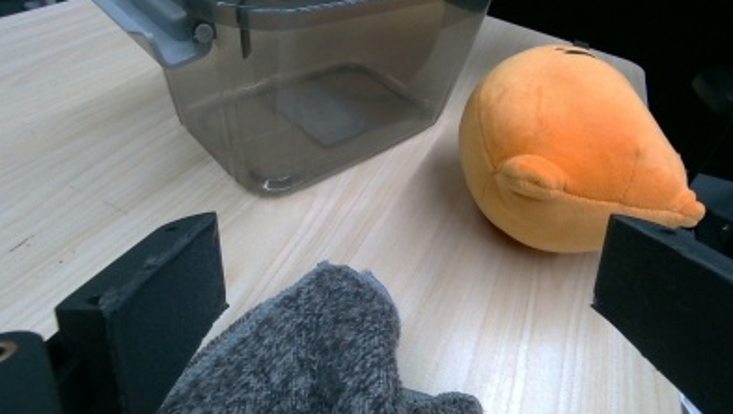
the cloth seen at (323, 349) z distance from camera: 18.0 cm.
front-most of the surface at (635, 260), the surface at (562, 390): The surface at (635, 260).
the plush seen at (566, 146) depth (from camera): 19.9 cm.
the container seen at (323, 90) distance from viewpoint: 22.6 cm.
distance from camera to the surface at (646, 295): 7.9 cm.
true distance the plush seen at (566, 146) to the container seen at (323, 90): 13.1 cm.
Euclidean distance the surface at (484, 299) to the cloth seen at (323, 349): 10.3 cm.
